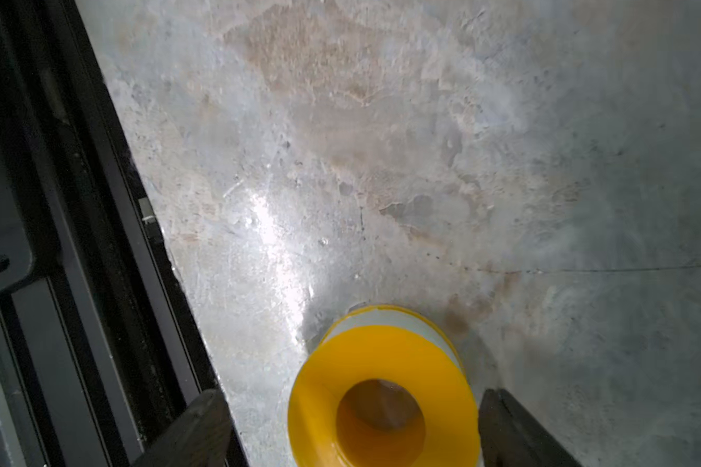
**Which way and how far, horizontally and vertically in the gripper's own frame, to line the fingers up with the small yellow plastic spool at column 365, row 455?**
right 0.5 cm, down 3.0 cm

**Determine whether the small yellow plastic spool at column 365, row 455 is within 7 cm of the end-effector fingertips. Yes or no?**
yes

